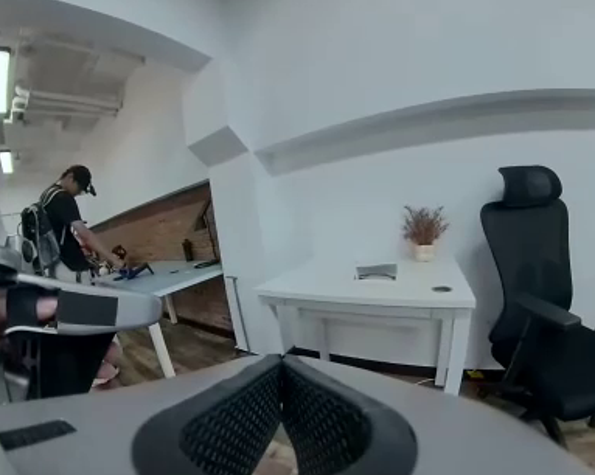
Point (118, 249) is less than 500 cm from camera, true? yes
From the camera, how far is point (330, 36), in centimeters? around 104.7 cm
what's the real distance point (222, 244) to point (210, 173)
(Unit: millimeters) around 512 mm
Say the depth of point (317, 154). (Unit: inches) around 53.1 in
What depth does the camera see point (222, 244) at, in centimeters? around 158.6 cm
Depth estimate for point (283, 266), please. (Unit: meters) around 1.531 m
